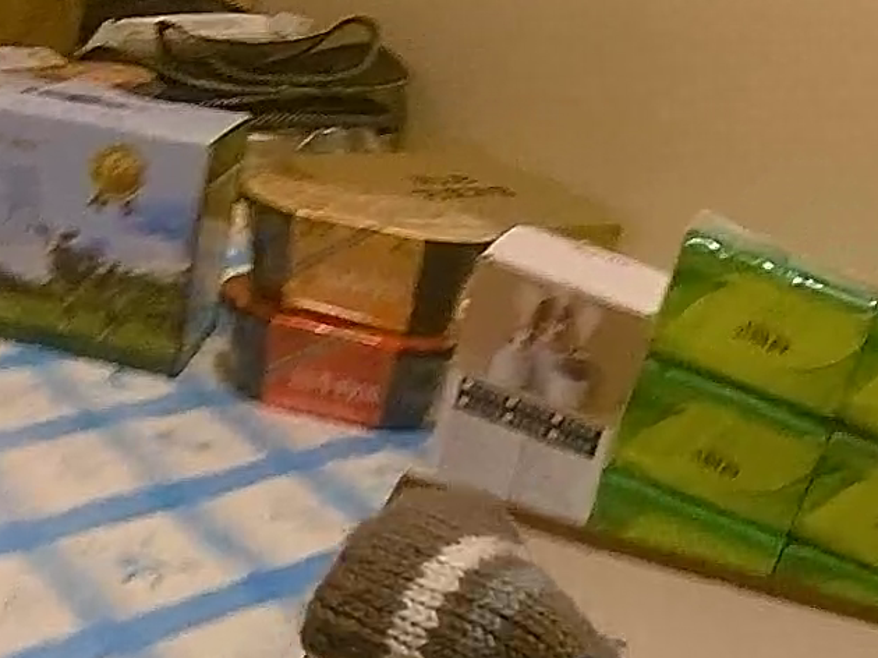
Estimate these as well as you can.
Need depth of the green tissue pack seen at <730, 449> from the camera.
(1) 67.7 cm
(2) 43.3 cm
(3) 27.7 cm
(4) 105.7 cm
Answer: 1
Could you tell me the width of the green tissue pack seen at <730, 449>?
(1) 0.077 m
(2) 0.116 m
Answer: 1
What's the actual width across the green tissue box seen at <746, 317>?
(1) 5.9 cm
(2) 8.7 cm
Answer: 2
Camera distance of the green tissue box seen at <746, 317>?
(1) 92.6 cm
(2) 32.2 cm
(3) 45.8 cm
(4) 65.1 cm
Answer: 4
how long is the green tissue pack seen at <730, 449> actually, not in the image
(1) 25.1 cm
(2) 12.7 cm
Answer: 2
